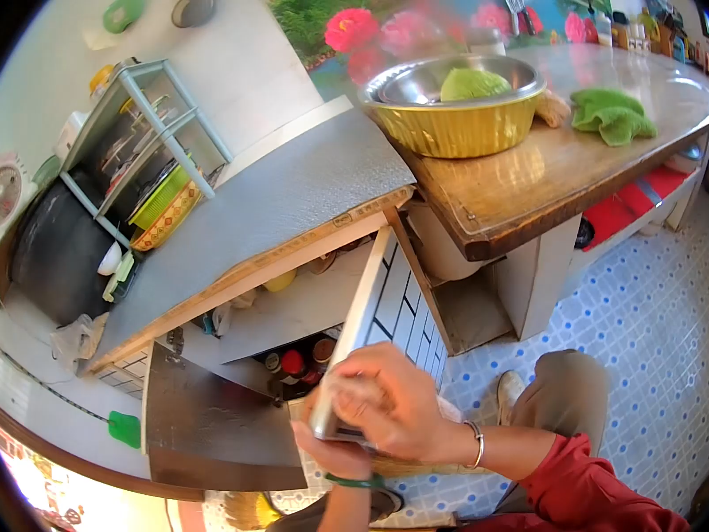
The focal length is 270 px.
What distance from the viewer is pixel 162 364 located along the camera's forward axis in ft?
1.638

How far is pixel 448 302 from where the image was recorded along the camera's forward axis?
0.993 meters

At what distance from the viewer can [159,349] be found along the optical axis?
0.525m

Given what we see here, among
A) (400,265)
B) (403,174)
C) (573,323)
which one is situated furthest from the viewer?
(573,323)

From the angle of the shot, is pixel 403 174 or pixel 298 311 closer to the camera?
pixel 403 174

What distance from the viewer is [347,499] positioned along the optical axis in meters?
0.240

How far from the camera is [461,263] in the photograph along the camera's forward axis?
61.3 centimetres

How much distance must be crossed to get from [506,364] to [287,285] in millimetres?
745

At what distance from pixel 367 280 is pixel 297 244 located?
9.8 cm

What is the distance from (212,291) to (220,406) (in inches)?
18.18

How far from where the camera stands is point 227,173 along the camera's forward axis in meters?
0.699

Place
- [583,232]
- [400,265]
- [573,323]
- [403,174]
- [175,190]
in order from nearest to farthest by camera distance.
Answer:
[403,174], [400,265], [583,232], [175,190], [573,323]

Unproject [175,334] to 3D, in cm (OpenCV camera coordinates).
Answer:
(-48.8, 18.4, 60.5)

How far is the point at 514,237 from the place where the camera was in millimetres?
228

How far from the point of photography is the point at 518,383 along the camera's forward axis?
2.153 feet

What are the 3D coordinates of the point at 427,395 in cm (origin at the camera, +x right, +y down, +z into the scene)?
(6.1, 11.1, 20.7)

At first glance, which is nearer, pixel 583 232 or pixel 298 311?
pixel 583 232

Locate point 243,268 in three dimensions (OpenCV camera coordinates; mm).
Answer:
(-149, 3, 344)

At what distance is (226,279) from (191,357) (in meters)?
0.451

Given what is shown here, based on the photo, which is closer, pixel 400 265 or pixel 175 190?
pixel 400 265

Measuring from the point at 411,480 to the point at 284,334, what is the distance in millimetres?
607

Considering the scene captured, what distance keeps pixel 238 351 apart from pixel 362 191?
636mm

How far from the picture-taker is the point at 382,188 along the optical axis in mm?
309
